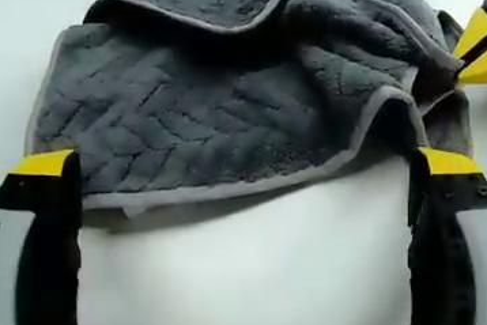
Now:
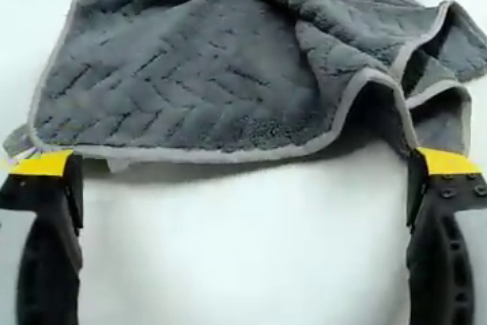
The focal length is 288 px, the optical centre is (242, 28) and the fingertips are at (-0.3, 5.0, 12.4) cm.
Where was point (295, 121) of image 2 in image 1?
[312, 143]
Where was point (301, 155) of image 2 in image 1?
[322, 175]
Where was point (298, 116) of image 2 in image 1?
[313, 137]
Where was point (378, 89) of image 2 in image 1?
[397, 105]
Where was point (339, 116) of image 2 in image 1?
[357, 135]
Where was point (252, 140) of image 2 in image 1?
[273, 167]
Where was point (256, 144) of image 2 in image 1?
[277, 171]
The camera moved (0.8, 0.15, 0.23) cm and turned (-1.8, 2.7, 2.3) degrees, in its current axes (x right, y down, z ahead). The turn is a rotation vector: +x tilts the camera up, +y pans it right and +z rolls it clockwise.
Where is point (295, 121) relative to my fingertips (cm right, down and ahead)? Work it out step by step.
Match in image 1: (312, 143)
Lens distortion: too large to triangulate
Estimated depth ≈ 15.0 cm
Right of the camera ≈ 2.9 cm
Down from the camera ≈ 5.1 cm
Offset = (right, down, depth) − fingertips = (2.9, 5.1, 15.0) − (-0.3, 5.0, 12.4) = (3.2, 0.1, 2.6) cm
Between the fingers? no
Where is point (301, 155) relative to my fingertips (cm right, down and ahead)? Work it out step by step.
Match in image 1: (322, 175)
Lens distortion: too large to triangulate
Estimated depth ≈ 14.0 cm
Right of the camera ≈ 3.1 cm
Down from the camera ≈ 6.7 cm
Offset = (right, down, depth) − fingertips = (3.1, 6.7, 14.0) − (-0.3, 5.0, 12.4) = (3.4, 1.7, 1.6) cm
Between the fingers? no
